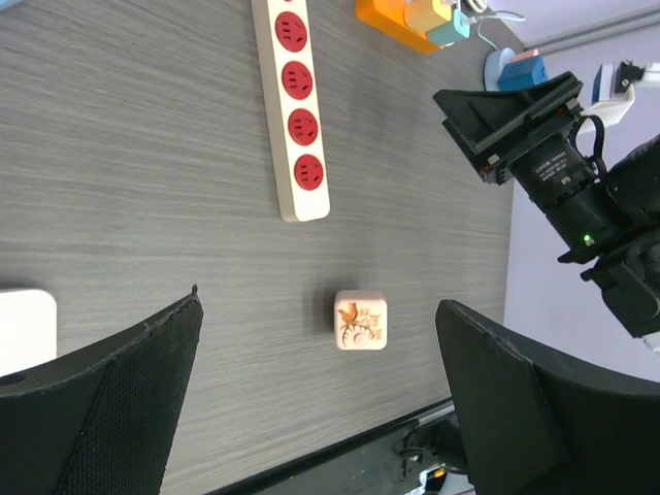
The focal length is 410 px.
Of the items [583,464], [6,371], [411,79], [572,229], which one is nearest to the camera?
[583,464]

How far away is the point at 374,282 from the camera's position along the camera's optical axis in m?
0.542

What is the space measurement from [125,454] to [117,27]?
332 millimetres

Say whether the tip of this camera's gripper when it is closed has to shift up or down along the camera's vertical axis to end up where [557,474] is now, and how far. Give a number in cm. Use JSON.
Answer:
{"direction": "down", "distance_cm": 2.3}

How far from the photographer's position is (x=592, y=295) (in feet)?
2.587

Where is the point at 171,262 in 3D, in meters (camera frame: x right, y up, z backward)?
(-0.137, -0.011, -0.347)

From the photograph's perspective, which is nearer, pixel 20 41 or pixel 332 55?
pixel 20 41

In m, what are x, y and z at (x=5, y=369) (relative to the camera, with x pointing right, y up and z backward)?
(-0.207, -0.077, -0.255)

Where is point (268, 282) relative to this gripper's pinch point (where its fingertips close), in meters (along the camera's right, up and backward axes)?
(-0.061, -0.015, -0.270)

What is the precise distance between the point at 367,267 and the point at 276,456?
0.246 metres

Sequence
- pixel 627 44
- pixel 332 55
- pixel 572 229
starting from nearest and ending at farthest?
pixel 572 229
pixel 332 55
pixel 627 44

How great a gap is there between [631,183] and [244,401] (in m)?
0.402

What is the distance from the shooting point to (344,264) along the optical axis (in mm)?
499

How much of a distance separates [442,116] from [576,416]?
640mm

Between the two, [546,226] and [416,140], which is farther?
[546,226]

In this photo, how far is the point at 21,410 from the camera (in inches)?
2.18

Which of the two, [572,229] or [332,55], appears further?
[332,55]

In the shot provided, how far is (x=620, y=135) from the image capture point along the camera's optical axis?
0.766 metres

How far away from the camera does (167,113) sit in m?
0.339

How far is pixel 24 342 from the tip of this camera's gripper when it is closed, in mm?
232

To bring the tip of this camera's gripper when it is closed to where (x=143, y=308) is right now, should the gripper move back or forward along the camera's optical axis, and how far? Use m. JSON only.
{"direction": "forward", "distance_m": 0.183}

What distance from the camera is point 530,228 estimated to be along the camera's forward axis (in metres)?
0.866

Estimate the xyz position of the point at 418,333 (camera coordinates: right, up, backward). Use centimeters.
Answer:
(13.4, -12.9, -62.3)

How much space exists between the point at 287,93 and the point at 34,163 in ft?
0.714

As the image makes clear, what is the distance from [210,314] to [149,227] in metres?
0.097

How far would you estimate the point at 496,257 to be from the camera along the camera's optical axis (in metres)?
0.810

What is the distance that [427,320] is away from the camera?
2.092 ft
